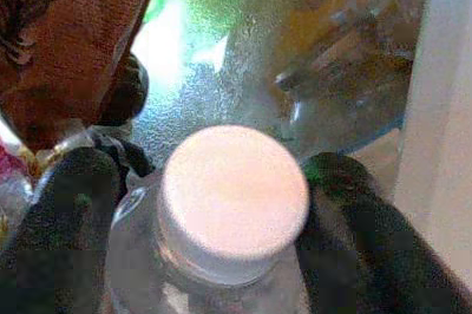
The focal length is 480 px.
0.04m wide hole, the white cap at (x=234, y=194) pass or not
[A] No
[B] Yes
B

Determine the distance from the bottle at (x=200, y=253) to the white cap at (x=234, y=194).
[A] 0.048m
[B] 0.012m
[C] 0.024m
B

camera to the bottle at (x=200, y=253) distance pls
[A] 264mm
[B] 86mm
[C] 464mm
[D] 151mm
B

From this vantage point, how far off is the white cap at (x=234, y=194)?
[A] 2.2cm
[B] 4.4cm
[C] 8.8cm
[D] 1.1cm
C

